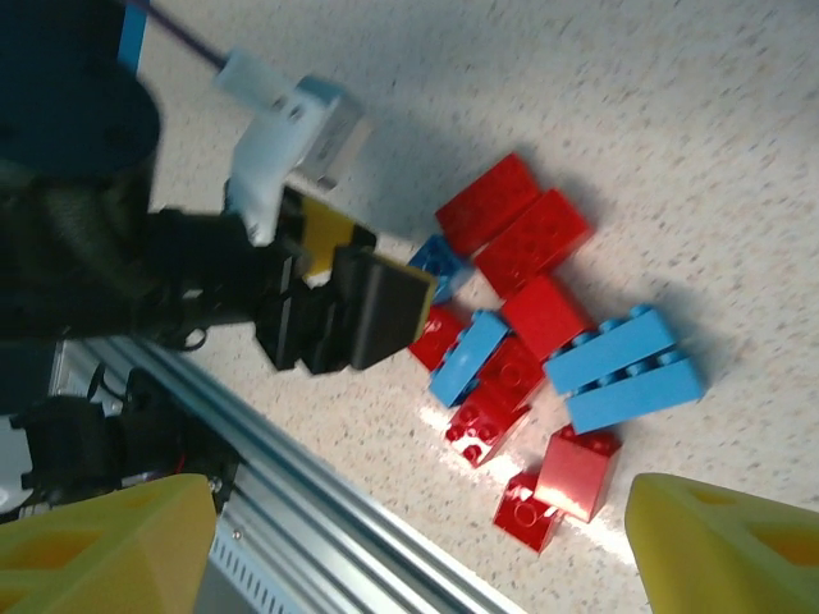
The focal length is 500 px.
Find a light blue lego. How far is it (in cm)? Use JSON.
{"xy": [627, 342], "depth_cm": 24.8}
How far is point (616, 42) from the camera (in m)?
0.281
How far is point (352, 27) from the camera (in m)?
0.393
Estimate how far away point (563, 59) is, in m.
0.298
